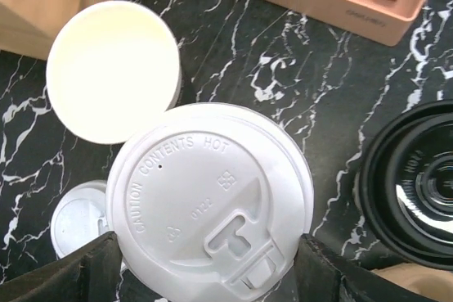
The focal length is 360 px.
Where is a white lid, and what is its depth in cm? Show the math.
Location: (113, 61)
Opposite edges: (52, 106), (172, 34)
Apparent size = √((172 - 52)² + (106 - 34)²) = 140 px
True size ≈ 8.8 cm
Distance from the camera = focal length · true size / apparent size = 360 · 8.8 / 140 = 22.6 cm
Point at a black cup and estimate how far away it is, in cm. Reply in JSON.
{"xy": [452, 182], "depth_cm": 17.3}
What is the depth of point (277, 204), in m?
0.140
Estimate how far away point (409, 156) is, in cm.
17.6
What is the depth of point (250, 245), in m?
0.144
